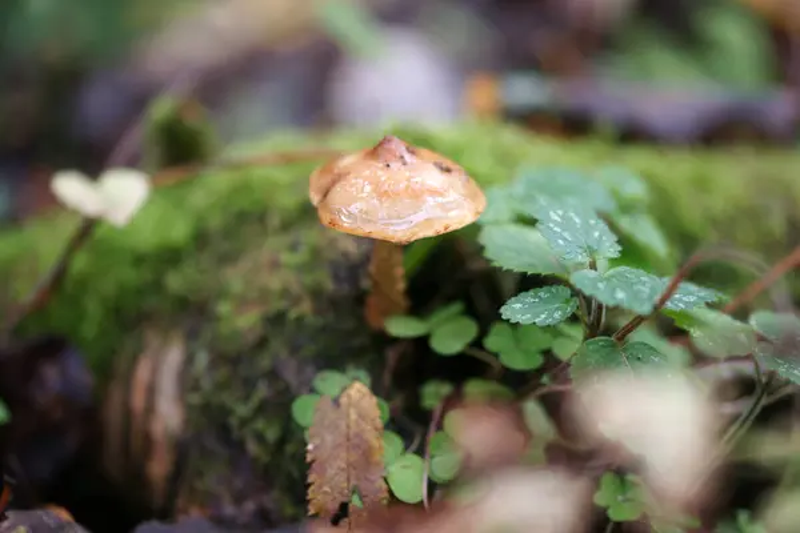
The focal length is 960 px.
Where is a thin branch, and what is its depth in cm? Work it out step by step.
Pixel: (428, 449)
Endpoints: (426, 508), (439, 403)
Size in the image = √((439 - 426)² + (508 - 403)²) = 106 px
Physical size ≈ 2.7 cm
Depth = focal length × physical size / size in the image = 960 × 2.7 / 106 = 24.5 cm
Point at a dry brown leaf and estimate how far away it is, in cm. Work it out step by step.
Pixel: (346, 455)
Endpoints: (348, 528), (354, 381)
Size in the image = √((354 - 348)² + (528 - 381)²) = 147 px
Physical size ≈ 3.5 cm
Depth = focal length × physical size / size in the image = 960 × 3.5 / 147 = 22.9 cm
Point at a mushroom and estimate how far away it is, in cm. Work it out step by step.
Pixel: (394, 209)
Endpoints: (367, 321), (414, 147)
Size in the image = √((414 - 367)² + (321 - 147)²) = 180 px
Physical size ≈ 4.4 cm
Depth = focal length × physical size / size in the image = 960 × 4.4 / 180 = 23.5 cm
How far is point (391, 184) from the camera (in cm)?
22.8
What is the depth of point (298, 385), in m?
0.263
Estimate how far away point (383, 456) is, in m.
0.232
